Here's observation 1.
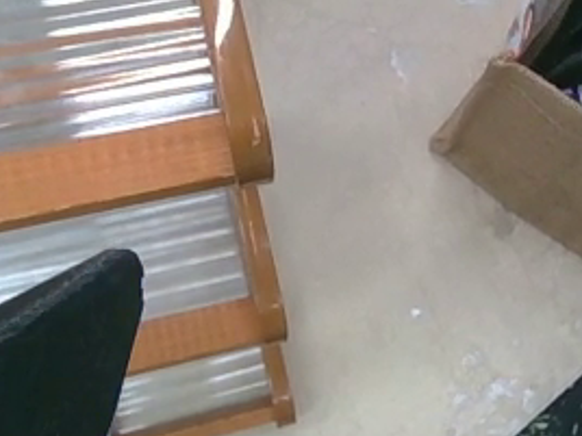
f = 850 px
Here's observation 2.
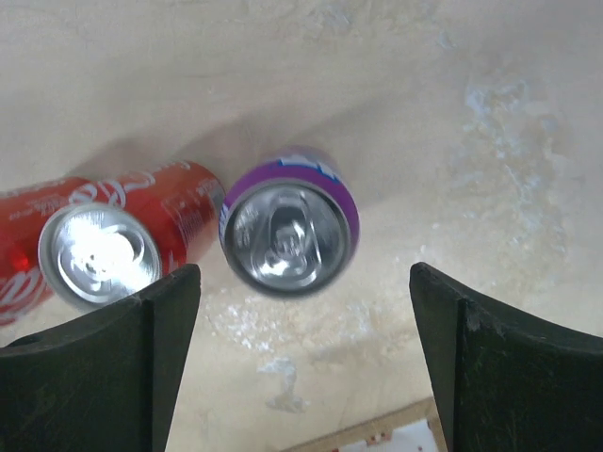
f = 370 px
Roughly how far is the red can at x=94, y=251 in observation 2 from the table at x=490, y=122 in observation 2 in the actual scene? 24.9 centimeters
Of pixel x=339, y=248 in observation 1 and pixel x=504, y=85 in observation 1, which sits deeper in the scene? pixel x=339, y=248 in observation 1
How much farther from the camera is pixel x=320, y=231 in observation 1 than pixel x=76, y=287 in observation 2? 37.6 centimeters
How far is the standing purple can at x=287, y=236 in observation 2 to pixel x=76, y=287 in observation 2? 9.8 centimeters
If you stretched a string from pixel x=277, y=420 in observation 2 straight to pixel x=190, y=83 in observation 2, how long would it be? 28.3 centimeters
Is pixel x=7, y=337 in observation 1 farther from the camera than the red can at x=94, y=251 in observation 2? no
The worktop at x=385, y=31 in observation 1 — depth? 56.5 centimeters
